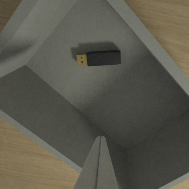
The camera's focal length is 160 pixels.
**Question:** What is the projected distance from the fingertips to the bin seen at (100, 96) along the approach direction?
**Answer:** 8.8 cm

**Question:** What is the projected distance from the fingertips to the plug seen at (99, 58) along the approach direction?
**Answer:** 7.8 cm

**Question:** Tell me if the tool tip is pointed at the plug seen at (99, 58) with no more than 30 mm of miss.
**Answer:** no

